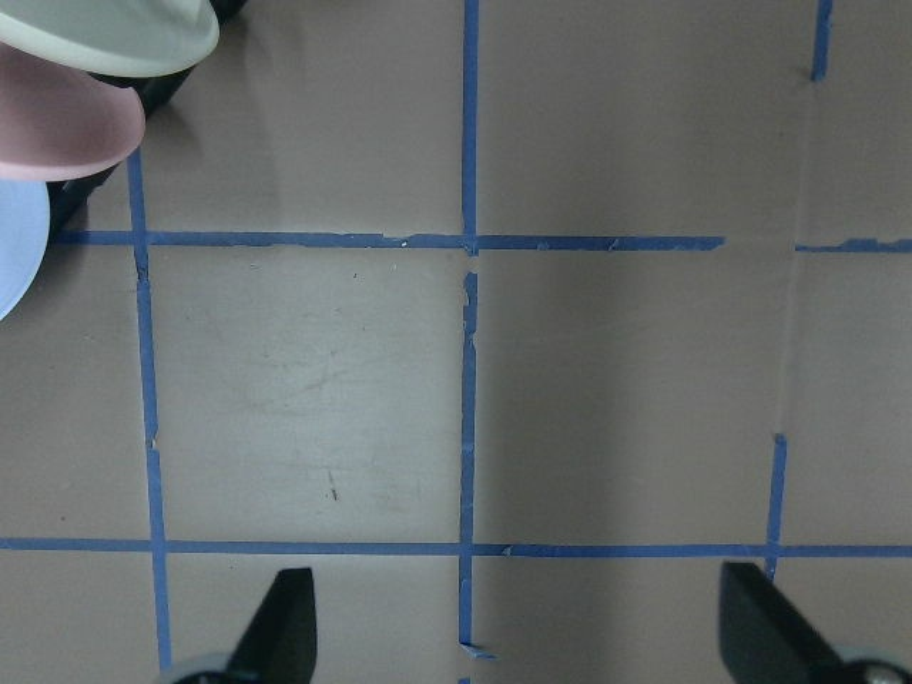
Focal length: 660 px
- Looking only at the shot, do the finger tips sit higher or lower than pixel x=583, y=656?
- higher
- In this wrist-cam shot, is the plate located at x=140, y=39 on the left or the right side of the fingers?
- left
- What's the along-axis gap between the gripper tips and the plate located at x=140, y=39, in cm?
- roughly 18.1 cm
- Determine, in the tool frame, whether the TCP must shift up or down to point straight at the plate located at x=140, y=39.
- up
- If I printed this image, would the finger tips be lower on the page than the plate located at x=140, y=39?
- yes
